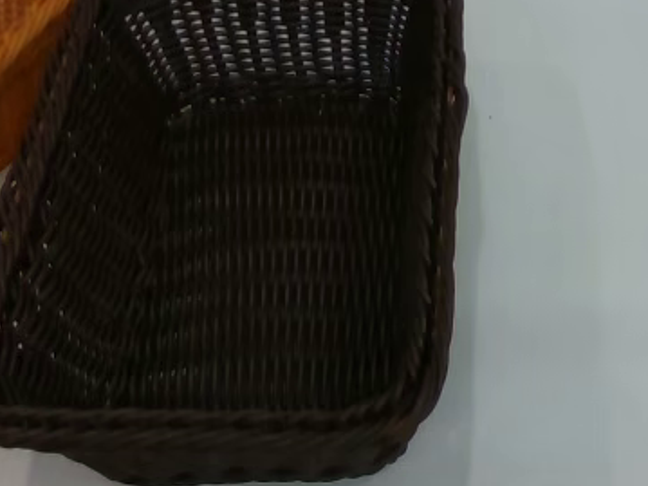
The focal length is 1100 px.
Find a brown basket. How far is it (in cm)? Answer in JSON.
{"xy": [210, 297], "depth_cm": 56.5}
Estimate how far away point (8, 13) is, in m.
0.678
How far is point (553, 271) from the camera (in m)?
0.571
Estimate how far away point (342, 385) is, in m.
0.534
